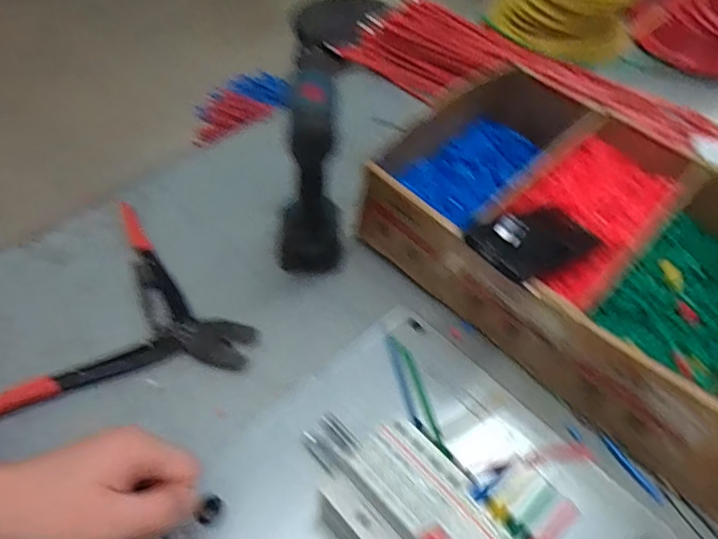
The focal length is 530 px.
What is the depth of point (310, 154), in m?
0.509
